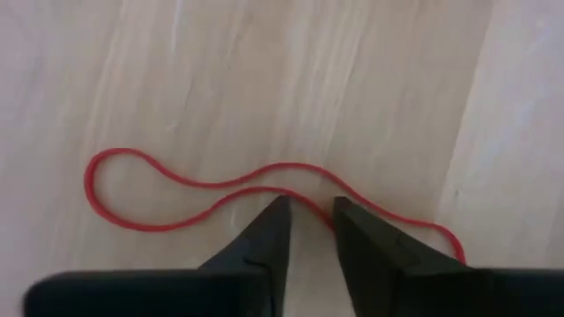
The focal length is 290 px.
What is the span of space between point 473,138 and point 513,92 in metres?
0.02

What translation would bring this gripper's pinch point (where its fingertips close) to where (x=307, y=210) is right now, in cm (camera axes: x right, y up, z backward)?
(-0.2, 0.0, 0.2)

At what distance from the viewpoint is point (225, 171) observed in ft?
0.35

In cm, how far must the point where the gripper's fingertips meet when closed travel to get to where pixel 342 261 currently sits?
2.3

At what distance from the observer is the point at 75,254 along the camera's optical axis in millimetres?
105

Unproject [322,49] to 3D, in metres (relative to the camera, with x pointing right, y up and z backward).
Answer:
(0.014, 0.042, -0.107)

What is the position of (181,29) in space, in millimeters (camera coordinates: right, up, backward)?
(-38, 49, -106)

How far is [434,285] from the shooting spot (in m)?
0.05

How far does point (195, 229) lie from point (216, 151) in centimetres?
3.0

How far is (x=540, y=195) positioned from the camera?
10.8cm

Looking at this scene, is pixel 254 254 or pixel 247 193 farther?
pixel 247 193

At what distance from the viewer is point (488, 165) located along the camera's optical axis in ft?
0.35

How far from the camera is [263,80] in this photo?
0.11m

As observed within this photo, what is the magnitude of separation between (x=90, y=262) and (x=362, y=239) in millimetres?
99

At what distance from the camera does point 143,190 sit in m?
0.11

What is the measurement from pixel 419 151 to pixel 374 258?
5.4cm

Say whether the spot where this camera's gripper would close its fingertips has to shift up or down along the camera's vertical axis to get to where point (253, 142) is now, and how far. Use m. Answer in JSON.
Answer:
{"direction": "up", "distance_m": 0.025}

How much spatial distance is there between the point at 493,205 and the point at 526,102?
4.2 centimetres

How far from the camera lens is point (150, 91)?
0.348 feet

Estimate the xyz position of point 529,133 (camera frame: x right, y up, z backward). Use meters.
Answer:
(0.094, 0.010, -0.109)

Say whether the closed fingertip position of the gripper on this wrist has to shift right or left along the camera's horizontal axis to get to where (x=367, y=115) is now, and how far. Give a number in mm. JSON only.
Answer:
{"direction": "right", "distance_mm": 21}

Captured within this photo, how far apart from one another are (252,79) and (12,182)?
96 millimetres

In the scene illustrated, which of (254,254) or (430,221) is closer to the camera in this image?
(254,254)

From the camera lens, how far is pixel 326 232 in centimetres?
10.7

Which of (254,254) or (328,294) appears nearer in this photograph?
(254,254)
